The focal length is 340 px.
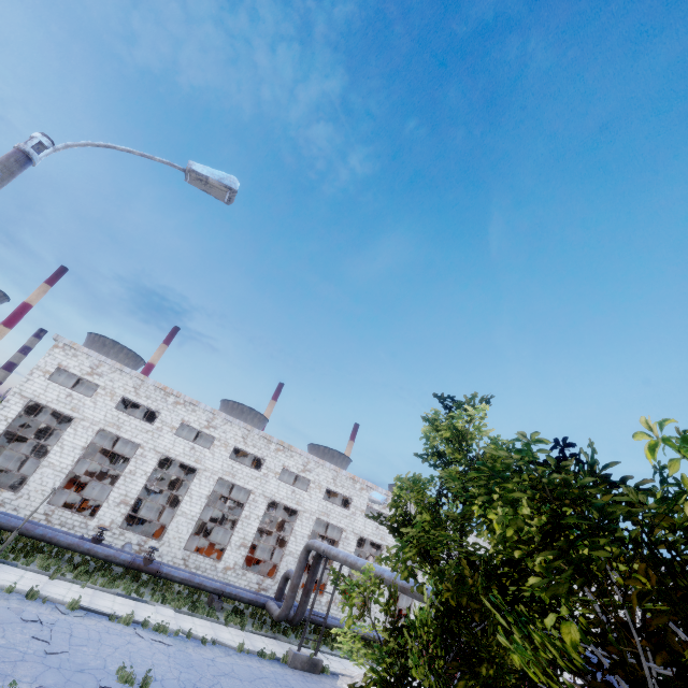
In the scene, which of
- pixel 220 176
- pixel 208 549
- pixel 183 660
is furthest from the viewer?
pixel 208 549

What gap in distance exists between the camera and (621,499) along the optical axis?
3201 millimetres

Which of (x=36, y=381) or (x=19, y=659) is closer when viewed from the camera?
(x=19, y=659)

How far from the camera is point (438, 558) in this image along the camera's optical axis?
8.09 meters

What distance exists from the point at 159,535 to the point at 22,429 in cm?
1359

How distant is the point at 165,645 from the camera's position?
549 inches

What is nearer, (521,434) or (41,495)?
(521,434)

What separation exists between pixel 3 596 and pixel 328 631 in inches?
781

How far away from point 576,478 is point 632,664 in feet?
7.44

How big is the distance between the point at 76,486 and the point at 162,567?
66.0 ft

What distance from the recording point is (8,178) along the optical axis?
4605mm

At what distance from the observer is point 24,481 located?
3406 cm

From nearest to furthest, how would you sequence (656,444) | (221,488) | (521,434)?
(656,444), (521,434), (221,488)

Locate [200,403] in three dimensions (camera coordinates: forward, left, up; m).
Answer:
(27.47, 11.46, -4.76)

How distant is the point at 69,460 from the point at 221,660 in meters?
16.4

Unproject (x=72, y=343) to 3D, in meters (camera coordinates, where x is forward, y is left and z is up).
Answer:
(24.59, 19.41, 0.04)

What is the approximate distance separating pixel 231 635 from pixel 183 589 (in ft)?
20.4

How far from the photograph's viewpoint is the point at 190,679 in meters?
12.2

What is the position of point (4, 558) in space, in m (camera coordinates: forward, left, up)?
(15.98, 15.75, -9.96)

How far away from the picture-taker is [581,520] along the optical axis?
289 centimetres

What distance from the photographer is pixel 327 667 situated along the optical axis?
61.1ft

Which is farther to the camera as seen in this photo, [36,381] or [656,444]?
[36,381]

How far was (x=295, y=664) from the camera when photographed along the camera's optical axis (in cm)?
1669
